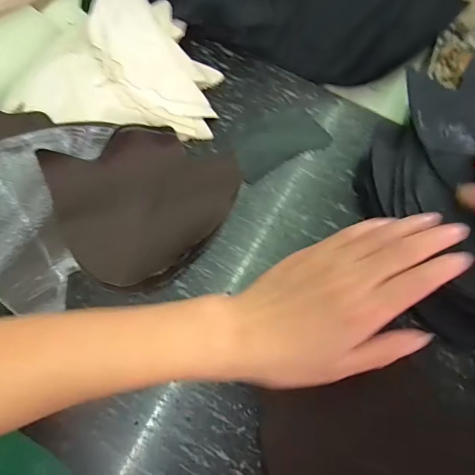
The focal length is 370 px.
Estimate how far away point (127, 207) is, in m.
0.321
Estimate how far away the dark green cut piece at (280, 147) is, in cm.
36.3
